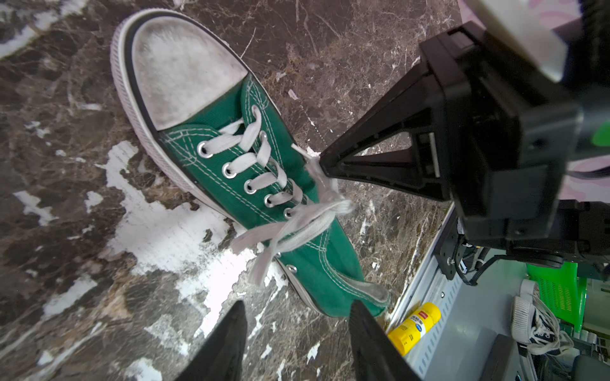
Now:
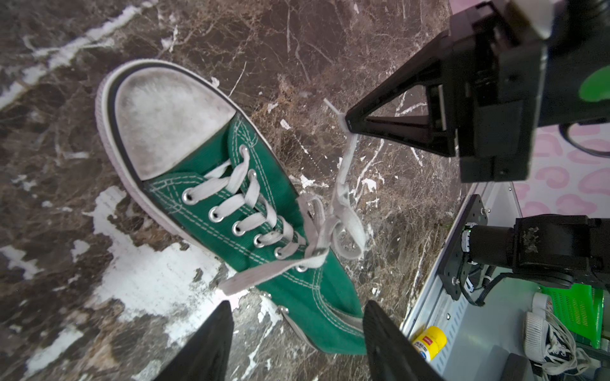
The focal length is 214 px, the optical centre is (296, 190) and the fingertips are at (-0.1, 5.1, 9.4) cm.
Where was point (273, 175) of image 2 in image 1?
[283, 139]
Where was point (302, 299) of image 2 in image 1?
[309, 260]
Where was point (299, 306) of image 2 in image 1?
[306, 265]
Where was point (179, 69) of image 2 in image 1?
[194, 22]
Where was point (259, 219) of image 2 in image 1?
[270, 178]
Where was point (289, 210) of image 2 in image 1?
[297, 175]
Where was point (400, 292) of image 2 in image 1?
[398, 268]
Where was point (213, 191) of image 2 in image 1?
[227, 146]
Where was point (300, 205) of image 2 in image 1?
[309, 171]
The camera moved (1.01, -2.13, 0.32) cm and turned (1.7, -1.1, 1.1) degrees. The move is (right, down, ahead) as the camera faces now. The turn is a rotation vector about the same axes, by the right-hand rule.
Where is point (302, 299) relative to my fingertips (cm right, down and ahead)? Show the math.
Same point in image 1: (309, 260)
Lens distortion: small
Corrected for the turn = (309, 260) rotated by (-1.7, 1.1, -1.1) degrees = (315, 267)
Disparity in y = 267 - 299 = -32 px
Pixels from centre = 267 - 190 = 77 px
Depth = (focal length * move down - pixels from centre * move ahead) / disparity = (214 * (-2.13) - 77 * 0.32) / (-32) = (-455.82 - 24.64) / (-32) = -480.46 / (-32) = 15.0 cm
Right of the camera: about 0.5 cm
Down from the camera: about 7.2 cm
From the fingertips = (right, down, depth) - fingertips = (0.5, 7.2, 15.0) - (-0.1, 5.1, 9.4) = (0.6, 2.1, 5.6) cm
Between the fingers? no
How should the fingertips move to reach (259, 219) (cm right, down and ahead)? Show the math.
Same point in image 1: (270, 178)
Lens distortion: small
Corrected for the turn = (270, 178) rotated by (-1.7, 1.1, -1.1) degrees = (274, 185)
Disparity in y = 185 - 219 = -34 px
Pixels from centre = 185 - 190 = -5 px
Depth = (focal length * move down - pixels from centre * move ahead) / disparity = (214 * (-2.13) - (-5) * 0.32) / (-34) = (-455.82 - (-1.6)) / (-34) = -454.22 / (-34) = 13.4 cm
Right of the camera = (x - centre x) * depth / focal length = (259 - 296) * 13.4 / 214 = -2.3 cm
Down from the camera = (y - centre y) * depth / focal length = (219 - 190) * 13.4 / 214 = 1.8 cm
From the fingertips = (right, down, depth) - fingertips = (-2.3, 1.8, 13.4) - (-0.1, 5.1, 9.4) = (-2.2, -3.3, 4.0) cm
Between the fingers? no
